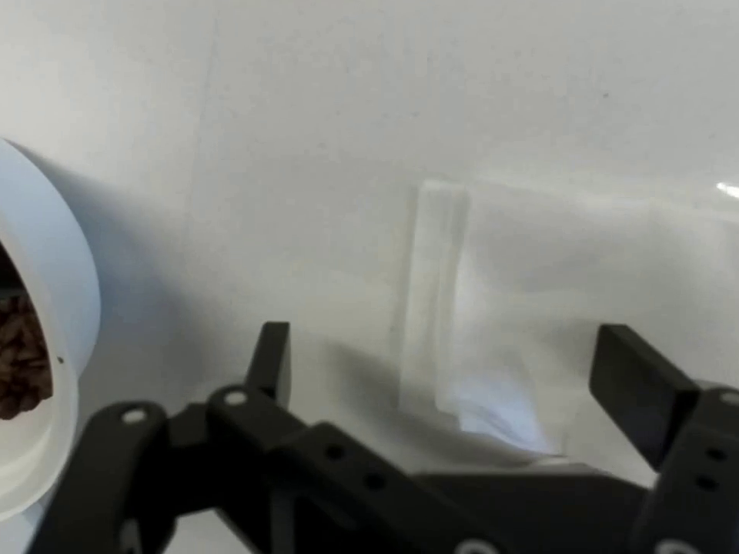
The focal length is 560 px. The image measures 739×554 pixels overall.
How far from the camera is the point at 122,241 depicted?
0.196 meters

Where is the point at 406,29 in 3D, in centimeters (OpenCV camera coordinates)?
(1.0, -6.6, 15.2)

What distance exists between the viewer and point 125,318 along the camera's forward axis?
20.9cm

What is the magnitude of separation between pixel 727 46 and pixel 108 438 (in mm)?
162

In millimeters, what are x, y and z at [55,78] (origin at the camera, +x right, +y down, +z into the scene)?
(-101, -64, 177)

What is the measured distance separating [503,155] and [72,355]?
0.134 metres

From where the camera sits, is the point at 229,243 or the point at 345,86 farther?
the point at 229,243

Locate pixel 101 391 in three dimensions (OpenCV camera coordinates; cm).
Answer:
(-11.1, 4.7, 22.7)

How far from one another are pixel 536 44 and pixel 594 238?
0.183 feet

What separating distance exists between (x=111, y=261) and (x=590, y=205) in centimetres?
16.1

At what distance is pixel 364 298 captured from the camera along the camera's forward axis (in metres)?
0.186

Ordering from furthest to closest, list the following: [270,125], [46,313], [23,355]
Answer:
[23,355]
[270,125]
[46,313]

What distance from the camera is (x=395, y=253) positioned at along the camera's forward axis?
0.584 ft

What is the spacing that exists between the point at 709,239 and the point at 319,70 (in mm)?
116

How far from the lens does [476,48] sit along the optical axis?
0.151 m

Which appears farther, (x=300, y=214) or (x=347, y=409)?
(x=347, y=409)

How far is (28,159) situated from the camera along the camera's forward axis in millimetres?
178

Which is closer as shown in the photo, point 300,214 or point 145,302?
point 300,214

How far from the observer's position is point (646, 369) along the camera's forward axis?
0.136 meters

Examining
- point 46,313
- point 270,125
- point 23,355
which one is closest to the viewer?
point 46,313

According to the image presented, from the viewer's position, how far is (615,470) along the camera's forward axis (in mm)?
189

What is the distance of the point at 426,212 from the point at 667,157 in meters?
0.064

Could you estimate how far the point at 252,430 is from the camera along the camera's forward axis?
103 millimetres
